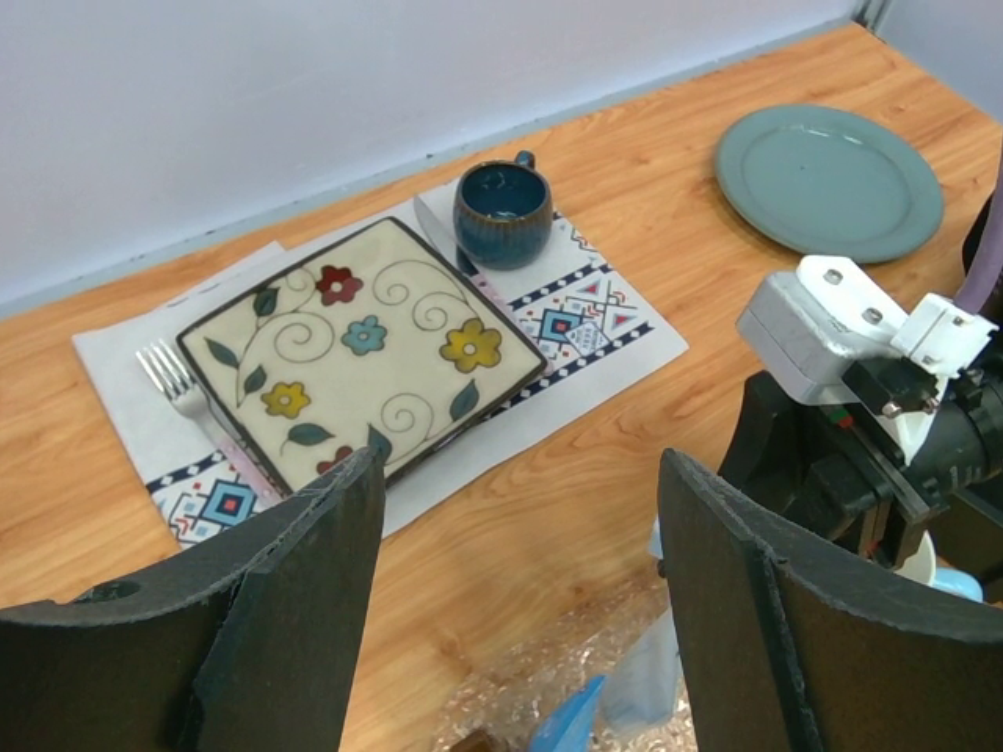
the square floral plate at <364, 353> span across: 216 mm.
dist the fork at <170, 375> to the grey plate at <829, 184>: 626 mm.
